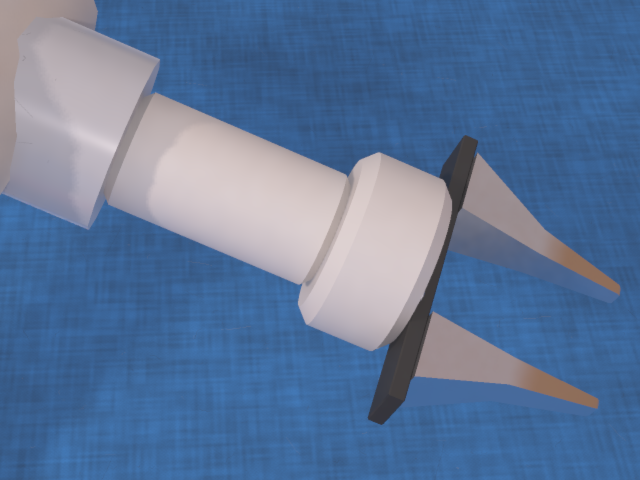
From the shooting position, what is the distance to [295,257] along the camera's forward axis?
464 millimetres

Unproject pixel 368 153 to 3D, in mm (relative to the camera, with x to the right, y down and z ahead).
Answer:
(37, -66, 1036)

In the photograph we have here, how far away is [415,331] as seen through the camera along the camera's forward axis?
459 mm

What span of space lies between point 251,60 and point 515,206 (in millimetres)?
645

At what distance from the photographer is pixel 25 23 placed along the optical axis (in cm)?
44.8

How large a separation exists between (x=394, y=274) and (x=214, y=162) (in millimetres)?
71

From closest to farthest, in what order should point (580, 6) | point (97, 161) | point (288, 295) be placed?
1. point (97, 161)
2. point (288, 295)
3. point (580, 6)

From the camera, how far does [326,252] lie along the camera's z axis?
18.30 inches

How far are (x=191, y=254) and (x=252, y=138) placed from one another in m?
0.489

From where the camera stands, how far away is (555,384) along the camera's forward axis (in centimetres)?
47.2

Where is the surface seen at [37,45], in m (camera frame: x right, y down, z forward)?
(-0.093, -0.064, 0.444)

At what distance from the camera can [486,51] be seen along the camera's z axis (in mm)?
1136

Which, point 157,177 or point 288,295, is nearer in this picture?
point 157,177

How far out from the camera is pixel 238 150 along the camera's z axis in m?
0.461

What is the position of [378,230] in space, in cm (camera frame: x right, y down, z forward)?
(1.9, -0.3, 45.1)

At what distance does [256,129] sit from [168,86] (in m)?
0.089

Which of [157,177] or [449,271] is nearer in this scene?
[157,177]

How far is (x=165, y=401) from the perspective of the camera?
856mm

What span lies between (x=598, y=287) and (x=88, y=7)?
212mm

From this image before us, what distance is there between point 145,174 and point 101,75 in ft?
0.118

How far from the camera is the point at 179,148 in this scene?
456mm

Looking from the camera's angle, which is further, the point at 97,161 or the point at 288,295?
the point at 288,295

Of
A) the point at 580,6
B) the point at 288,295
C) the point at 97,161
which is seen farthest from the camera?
the point at 580,6
